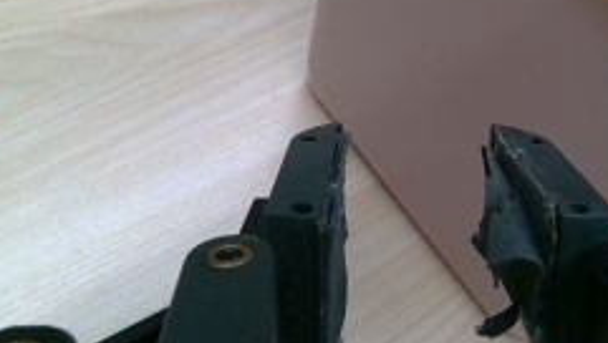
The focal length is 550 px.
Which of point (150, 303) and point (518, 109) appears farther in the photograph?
point (150, 303)

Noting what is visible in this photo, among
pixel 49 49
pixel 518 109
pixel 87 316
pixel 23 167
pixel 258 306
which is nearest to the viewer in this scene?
pixel 258 306

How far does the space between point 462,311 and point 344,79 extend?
0.304ft

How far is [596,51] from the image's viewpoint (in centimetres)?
10.4

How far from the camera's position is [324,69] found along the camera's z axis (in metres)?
0.21

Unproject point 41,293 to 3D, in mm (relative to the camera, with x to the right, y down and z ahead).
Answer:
(-78, 37, 176)

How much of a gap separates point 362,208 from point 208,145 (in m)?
0.06

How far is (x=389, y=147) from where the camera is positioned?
0.19 meters

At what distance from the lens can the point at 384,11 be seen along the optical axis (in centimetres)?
15.8

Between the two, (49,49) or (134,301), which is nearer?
(134,301)

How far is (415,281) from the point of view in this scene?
0.19 m

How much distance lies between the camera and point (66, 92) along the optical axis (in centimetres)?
21.4

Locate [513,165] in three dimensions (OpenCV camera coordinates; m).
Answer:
(0.035, -0.001, 0.088)

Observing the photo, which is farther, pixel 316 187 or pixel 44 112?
pixel 44 112

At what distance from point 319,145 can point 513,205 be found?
1.36 inches

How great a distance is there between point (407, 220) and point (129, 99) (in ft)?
0.38

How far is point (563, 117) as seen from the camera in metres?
0.12

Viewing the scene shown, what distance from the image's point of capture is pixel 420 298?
0.623 ft

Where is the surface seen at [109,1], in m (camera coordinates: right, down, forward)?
(-0.082, -0.073, 0.240)

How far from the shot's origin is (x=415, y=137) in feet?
0.57

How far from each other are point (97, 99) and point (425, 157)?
0.410ft

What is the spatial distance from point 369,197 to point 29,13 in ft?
0.51

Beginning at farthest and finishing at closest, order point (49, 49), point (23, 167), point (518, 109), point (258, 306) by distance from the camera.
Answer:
point (49, 49) → point (23, 167) → point (518, 109) → point (258, 306)
